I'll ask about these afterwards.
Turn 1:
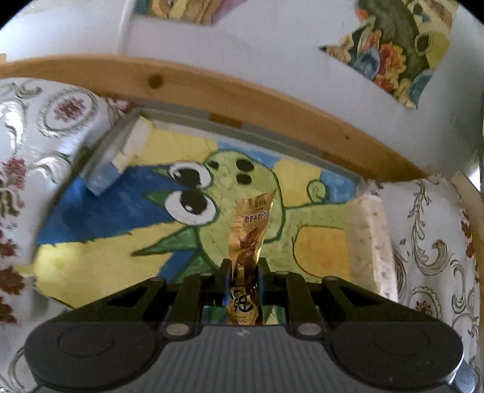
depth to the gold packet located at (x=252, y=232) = 142 mm
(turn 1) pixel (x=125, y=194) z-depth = 214 mm
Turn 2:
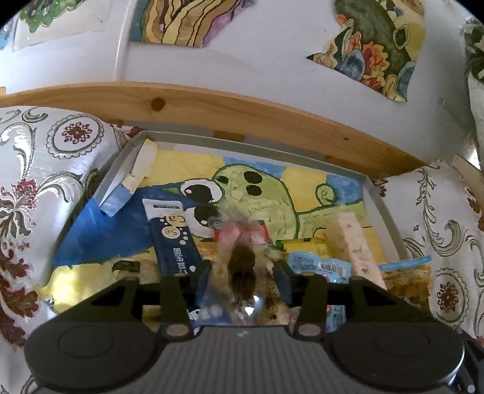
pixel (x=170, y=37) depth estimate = 256 mm
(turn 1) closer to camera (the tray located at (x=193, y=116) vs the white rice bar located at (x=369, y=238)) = the white rice bar
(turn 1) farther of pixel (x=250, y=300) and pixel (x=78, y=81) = pixel (x=78, y=81)
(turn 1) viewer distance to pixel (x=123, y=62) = 212 mm
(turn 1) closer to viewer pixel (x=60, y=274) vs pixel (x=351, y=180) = pixel (x=60, y=274)
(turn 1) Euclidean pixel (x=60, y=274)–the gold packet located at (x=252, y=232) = 154 mm
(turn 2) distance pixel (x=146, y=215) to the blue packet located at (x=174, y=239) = 44 mm
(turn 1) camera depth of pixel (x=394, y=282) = 152 mm
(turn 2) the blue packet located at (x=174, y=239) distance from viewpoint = 185 mm
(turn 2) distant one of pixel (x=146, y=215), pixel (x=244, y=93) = pixel (x=244, y=93)
